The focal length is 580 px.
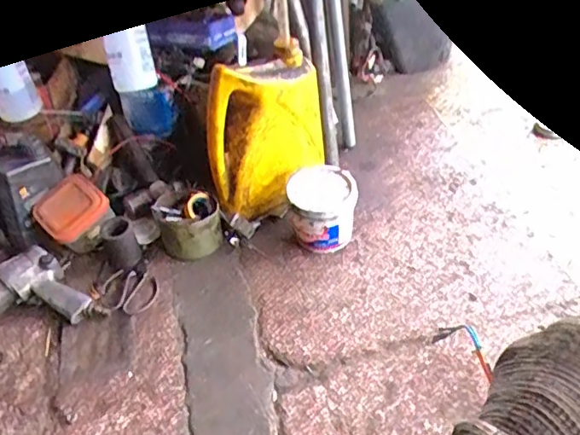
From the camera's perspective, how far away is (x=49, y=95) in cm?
127.6

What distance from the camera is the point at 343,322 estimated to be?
940 mm

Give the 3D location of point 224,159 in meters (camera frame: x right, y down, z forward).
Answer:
(-0.123, -0.110, 1.089)

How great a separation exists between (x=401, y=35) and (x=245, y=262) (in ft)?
2.60

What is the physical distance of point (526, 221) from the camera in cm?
109.2

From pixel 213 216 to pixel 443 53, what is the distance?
880 mm

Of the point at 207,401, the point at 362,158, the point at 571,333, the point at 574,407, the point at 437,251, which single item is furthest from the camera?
the point at 362,158

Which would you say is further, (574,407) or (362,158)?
(362,158)

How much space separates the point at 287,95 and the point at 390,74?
2.010 feet

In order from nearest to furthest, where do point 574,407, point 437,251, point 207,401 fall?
point 574,407 < point 207,401 < point 437,251

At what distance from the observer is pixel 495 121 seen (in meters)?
1.38

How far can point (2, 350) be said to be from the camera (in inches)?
37.47

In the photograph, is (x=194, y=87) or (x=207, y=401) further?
(x=194, y=87)

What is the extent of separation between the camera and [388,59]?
1.58 meters

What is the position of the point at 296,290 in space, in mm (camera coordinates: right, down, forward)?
(11, 127, 1010)

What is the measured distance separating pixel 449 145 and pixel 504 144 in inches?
4.69

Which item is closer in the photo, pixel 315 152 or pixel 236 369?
pixel 236 369

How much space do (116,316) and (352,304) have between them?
408mm

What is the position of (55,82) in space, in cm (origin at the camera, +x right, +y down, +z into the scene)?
(-51.2, -29.4, 126.1)

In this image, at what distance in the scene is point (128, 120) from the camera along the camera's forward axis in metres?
1.27

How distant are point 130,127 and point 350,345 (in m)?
0.72

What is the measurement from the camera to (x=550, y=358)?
0.727ft

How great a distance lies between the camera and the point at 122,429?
0.82 meters
